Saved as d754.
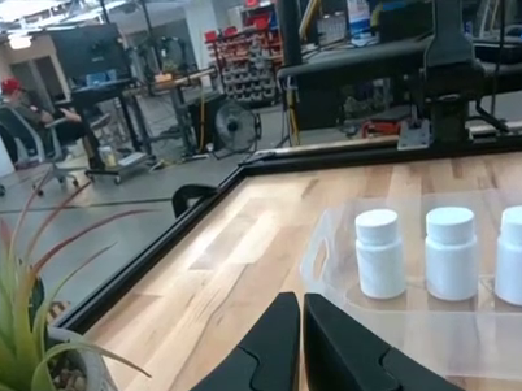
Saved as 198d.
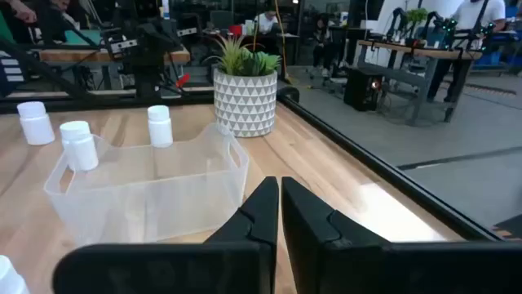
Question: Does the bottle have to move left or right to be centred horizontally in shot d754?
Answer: left

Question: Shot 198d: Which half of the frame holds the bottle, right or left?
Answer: left

